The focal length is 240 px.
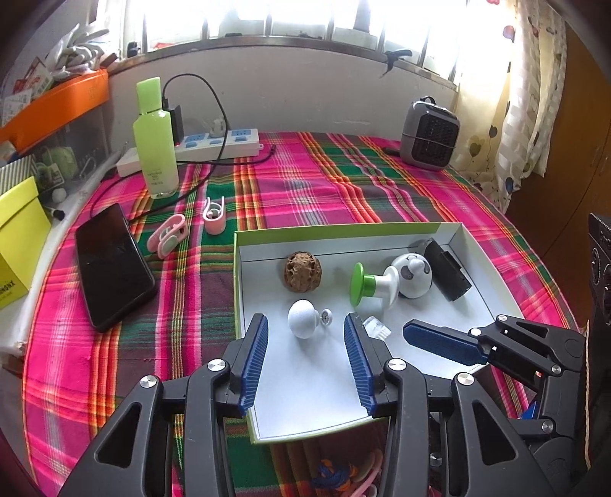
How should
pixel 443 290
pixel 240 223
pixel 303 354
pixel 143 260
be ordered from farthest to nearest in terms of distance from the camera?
1. pixel 240 223
2. pixel 443 290
3. pixel 143 260
4. pixel 303 354

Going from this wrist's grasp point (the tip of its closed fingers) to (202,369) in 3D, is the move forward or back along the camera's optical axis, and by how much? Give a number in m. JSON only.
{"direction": "back", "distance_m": 0.057}

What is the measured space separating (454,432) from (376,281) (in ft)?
0.41

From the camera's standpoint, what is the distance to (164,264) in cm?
18.8

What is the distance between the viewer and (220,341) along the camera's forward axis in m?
0.15

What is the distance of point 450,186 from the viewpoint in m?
0.37

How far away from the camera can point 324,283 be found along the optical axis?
0.631 feet

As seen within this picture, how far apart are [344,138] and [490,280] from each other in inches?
15.52

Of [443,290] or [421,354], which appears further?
[443,290]

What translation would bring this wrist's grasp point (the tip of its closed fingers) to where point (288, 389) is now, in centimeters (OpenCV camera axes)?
(-1.1, 4.8, 0.3)

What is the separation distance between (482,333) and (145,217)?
329 millimetres

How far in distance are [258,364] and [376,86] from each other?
0.64 m

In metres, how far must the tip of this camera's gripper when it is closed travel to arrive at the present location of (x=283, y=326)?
0.04

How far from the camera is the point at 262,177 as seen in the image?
0.30 m

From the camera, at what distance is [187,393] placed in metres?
0.06

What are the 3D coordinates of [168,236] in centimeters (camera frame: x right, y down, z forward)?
(-12.6, -2.1, 19.0)

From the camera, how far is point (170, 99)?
1.187ft

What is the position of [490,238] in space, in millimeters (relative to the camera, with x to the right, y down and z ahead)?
(283, -32, 275)

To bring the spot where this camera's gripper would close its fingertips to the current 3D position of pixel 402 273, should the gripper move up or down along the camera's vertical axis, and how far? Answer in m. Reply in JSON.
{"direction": "up", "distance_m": 0.023}

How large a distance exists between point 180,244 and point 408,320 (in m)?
0.22

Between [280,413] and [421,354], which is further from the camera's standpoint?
[421,354]

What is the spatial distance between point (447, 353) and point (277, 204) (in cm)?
22.0

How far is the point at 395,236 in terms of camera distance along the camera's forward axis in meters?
0.21

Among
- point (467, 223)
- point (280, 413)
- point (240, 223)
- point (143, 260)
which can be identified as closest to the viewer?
point (280, 413)

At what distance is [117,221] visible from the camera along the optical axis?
0.649 feet

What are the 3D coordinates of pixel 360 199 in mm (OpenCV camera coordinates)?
(70, -75, 284)
